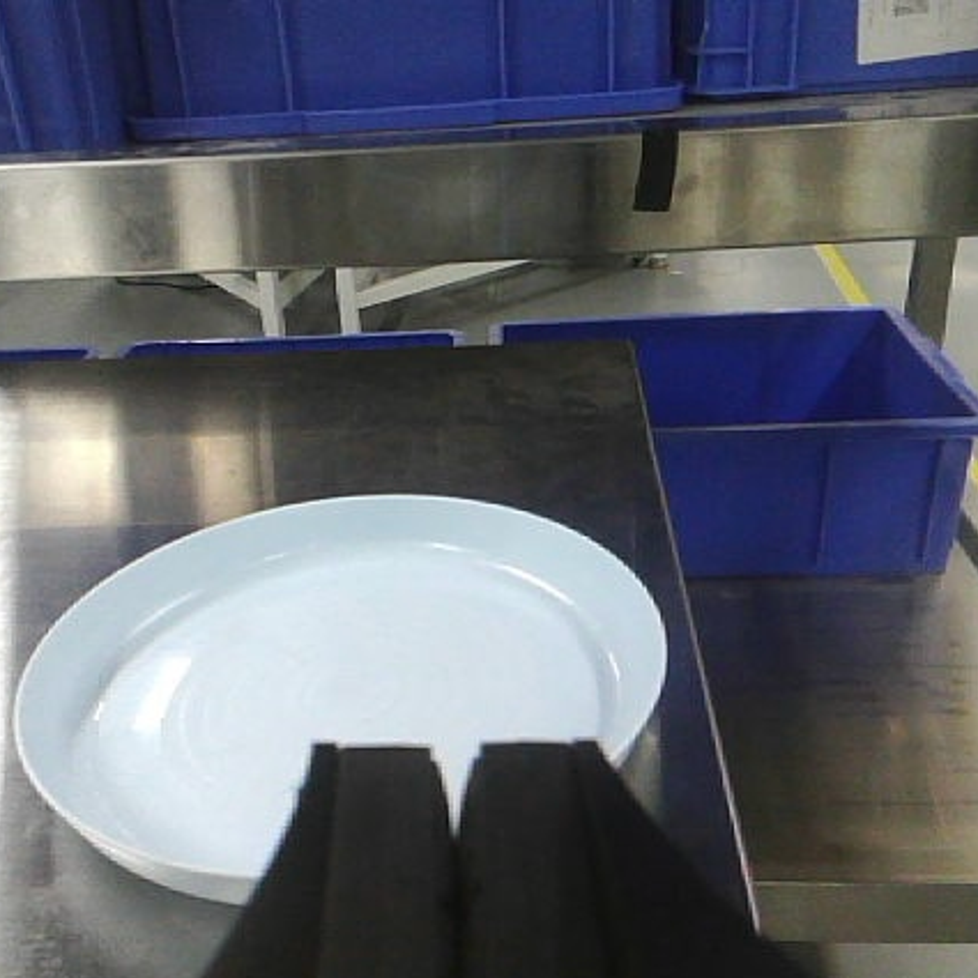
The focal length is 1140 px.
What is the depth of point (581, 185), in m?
0.57
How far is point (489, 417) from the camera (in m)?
0.52
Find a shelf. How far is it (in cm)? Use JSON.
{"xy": [406, 196], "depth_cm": 57.9}
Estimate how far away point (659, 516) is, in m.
0.43
